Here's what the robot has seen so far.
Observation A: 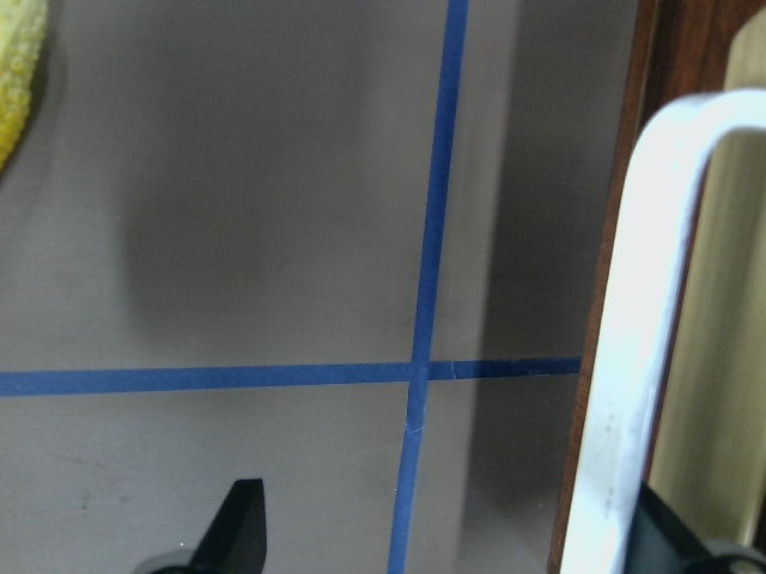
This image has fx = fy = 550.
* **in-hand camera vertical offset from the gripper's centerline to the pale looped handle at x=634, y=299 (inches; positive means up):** 2.4
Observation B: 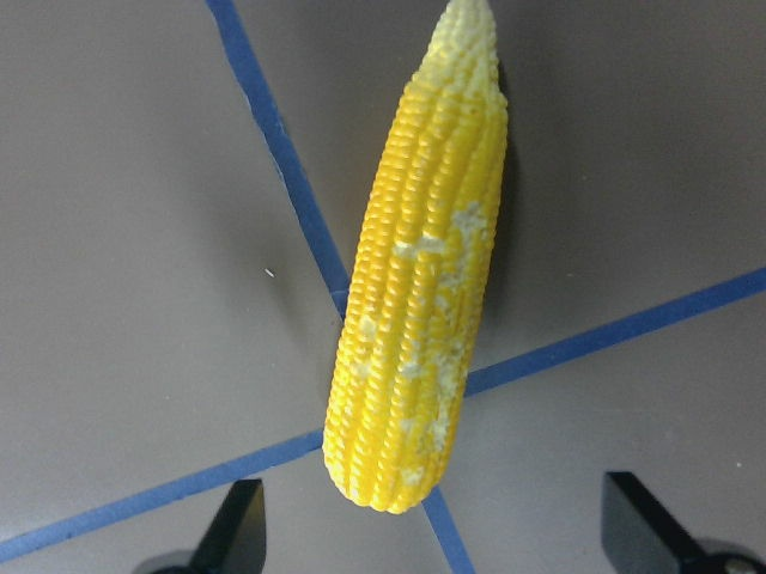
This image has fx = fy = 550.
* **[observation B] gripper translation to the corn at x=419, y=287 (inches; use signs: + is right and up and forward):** -0.1, 2.2, 1.3
